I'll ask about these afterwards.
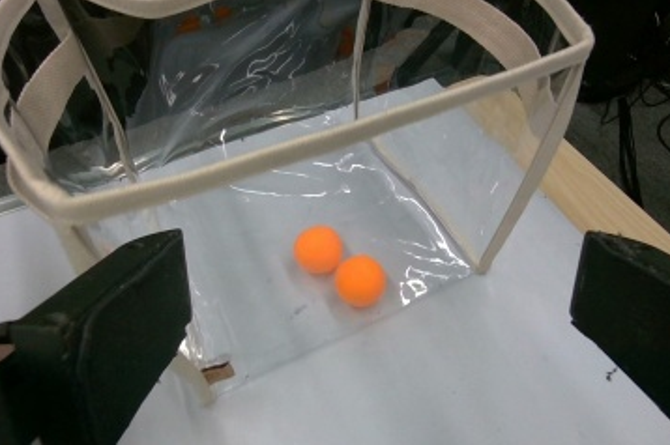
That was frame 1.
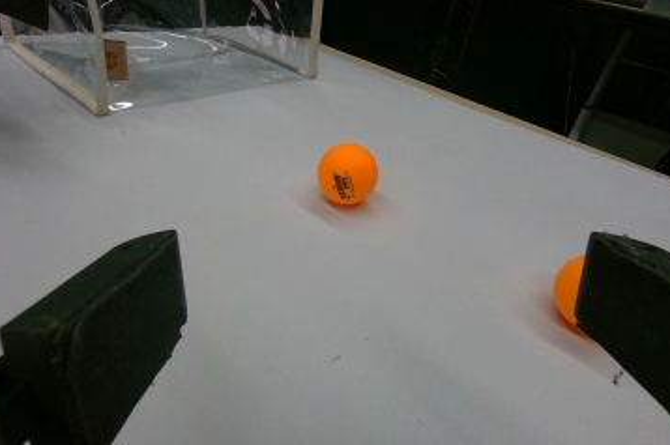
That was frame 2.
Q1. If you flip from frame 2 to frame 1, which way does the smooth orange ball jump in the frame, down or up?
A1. down

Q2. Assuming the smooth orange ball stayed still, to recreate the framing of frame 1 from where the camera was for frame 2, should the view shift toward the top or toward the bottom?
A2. toward the top

